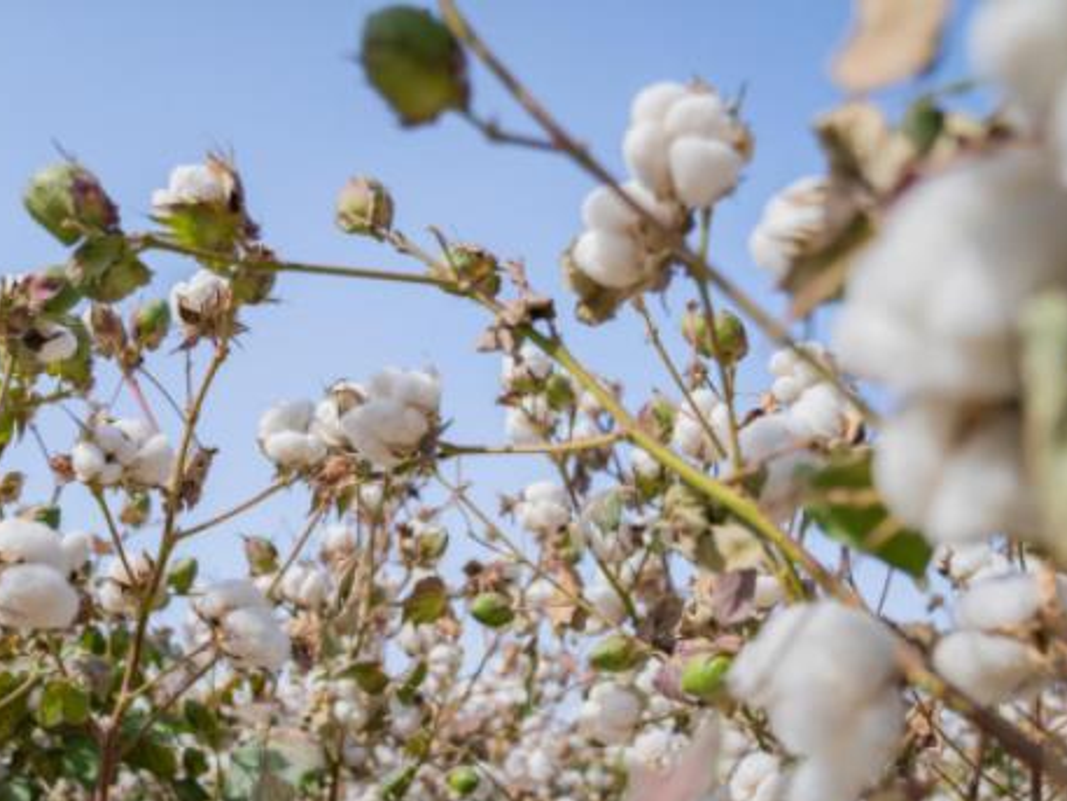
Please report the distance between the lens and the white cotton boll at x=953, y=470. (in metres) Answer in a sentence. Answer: The depth of the white cotton boll at x=953, y=470 is 0.424 m.
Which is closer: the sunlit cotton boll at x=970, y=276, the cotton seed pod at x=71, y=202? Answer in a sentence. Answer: Of the sunlit cotton boll at x=970, y=276 and the cotton seed pod at x=71, y=202, the camera is closer to the sunlit cotton boll.
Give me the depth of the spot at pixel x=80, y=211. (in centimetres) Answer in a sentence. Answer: Looking through the camera, the spot at pixel x=80, y=211 is about 77.5 cm away.
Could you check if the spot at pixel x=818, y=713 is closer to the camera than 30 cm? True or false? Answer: false
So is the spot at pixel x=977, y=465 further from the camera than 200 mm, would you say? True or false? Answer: true
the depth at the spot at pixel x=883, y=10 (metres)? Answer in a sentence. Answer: The spot at pixel x=883, y=10 lies at roughly 0.454 m from the camera.
